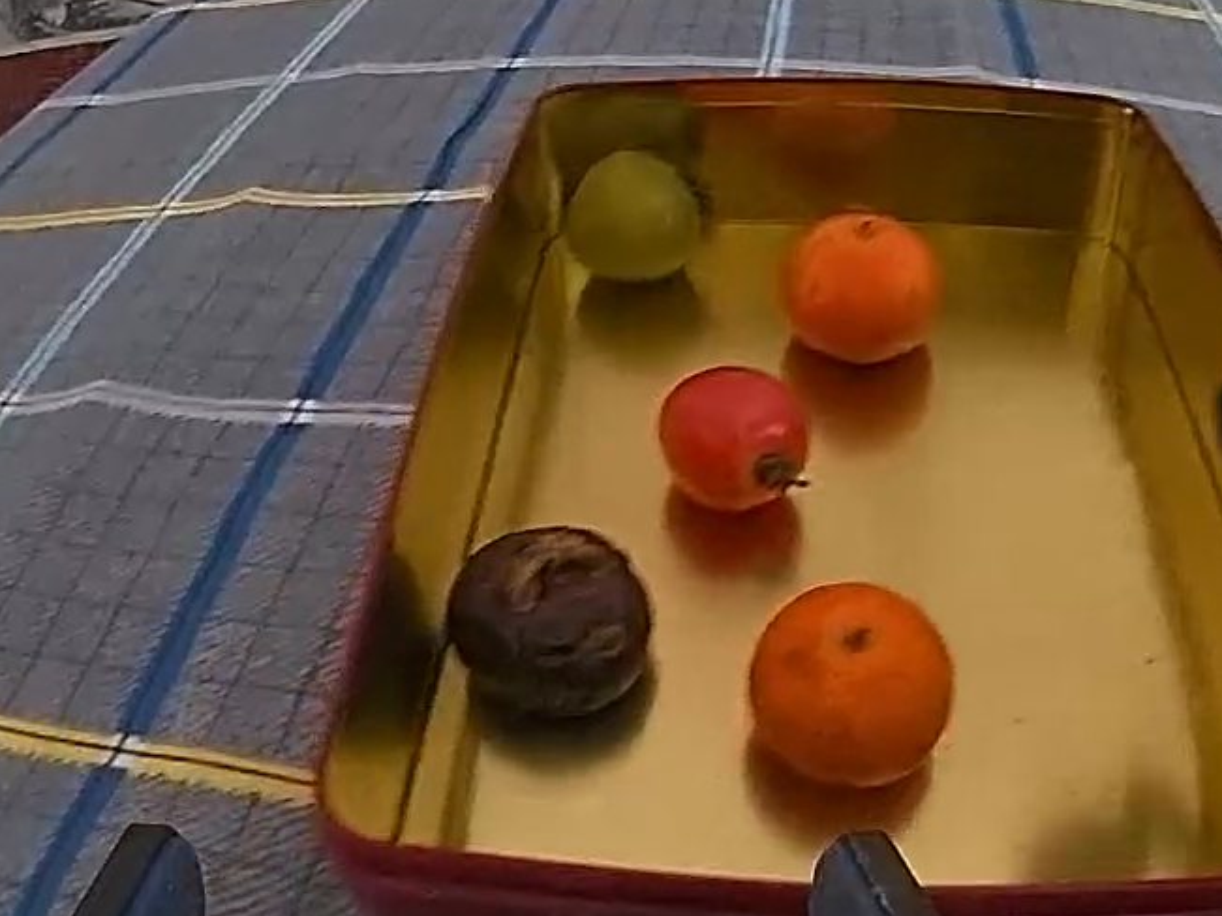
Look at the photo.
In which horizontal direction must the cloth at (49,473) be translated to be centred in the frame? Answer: Right.
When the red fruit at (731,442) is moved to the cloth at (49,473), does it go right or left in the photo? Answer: Left.
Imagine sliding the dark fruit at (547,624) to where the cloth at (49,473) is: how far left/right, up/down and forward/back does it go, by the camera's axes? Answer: Left 0.133 metres, up 0.034 metres and forward 0.091 metres.
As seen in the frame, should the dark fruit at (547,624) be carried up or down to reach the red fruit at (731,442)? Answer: Up.
